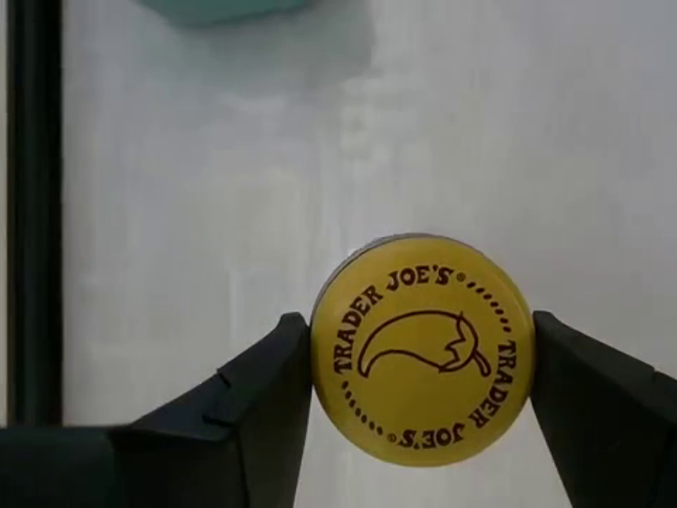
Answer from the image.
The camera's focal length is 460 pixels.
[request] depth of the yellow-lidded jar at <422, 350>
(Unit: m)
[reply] 0.090 meters
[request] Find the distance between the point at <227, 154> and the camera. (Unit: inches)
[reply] 11.0 inches
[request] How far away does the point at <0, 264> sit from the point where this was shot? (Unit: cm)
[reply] 29.3 centimeters
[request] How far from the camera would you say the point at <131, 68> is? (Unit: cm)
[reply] 29.1 centimeters
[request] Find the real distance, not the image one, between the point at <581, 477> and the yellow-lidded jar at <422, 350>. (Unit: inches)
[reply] 1.4 inches
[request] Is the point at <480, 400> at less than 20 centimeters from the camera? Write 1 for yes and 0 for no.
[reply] 1
